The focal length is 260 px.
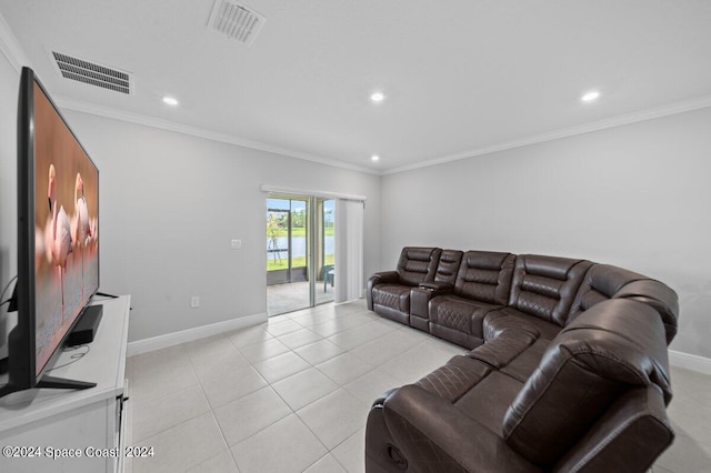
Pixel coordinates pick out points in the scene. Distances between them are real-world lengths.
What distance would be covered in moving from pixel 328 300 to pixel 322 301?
128 millimetres

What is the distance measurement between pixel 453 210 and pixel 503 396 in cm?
339

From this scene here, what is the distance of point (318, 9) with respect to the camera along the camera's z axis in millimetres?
1460

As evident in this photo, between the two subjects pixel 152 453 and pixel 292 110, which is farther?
pixel 292 110

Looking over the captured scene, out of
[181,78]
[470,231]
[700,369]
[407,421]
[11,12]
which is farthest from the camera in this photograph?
[470,231]

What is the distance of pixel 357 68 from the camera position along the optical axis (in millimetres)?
1992

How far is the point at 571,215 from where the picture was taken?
3252mm

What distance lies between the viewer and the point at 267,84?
7.30ft

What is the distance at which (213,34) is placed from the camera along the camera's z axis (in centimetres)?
164

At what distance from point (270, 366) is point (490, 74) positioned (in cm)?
328

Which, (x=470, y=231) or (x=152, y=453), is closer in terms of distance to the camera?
(x=152, y=453)

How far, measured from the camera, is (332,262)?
5.28m

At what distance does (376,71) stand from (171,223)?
109 inches

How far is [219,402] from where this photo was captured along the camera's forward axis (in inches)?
81.5

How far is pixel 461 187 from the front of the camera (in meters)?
4.31

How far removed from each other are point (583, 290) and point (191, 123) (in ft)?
14.9

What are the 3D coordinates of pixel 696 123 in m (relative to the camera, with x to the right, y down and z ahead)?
(3.30, -1.09, 2.52)

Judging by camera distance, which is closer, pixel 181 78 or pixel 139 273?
pixel 181 78

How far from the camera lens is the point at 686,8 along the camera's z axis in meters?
1.46

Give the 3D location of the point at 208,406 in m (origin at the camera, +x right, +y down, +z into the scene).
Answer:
(-1.14, 1.32, 2.02)

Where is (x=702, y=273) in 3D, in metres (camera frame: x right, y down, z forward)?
(3.35, 0.36, 2.51)

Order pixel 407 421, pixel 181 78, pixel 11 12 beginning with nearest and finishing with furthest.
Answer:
pixel 407 421, pixel 11 12, pixel 181 78

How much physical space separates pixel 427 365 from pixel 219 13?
319 cm
